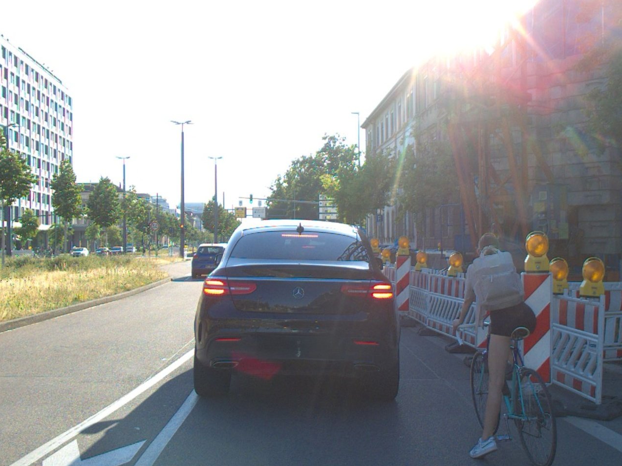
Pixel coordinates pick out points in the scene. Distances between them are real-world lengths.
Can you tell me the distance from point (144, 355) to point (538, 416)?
6.19 m

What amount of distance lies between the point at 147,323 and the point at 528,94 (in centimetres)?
845

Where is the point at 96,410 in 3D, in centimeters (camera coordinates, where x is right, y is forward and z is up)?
(-196, 721, -155)

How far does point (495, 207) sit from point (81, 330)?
9399 mm

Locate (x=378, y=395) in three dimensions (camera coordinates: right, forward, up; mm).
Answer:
(664, 7744, -1521)

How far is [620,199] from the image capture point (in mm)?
18944

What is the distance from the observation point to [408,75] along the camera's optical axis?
51588mm

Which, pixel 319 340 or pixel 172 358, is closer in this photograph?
pixel 319 340

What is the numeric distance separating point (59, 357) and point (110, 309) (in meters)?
7.41

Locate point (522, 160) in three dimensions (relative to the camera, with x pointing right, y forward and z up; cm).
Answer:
(464, 1732, 152)

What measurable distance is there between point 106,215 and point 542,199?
129 feet

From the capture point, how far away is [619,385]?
885 centimetres

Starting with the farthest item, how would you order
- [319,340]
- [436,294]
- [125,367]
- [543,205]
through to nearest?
[543,205], [436,294], [125,367], [319,340]

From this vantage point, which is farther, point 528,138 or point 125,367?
point 528,138

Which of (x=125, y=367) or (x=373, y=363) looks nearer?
(x=373, y=363)

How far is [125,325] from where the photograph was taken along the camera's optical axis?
14226 millimetres

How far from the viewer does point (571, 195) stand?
16.5 m

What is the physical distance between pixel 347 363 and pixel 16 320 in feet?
28.3

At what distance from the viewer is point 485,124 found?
16.1 metres

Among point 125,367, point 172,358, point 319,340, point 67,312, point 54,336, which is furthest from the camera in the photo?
point 67,312

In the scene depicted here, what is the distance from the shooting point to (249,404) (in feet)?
23.2

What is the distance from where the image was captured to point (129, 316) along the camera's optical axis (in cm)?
1595

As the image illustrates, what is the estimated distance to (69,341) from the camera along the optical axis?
11908 mm
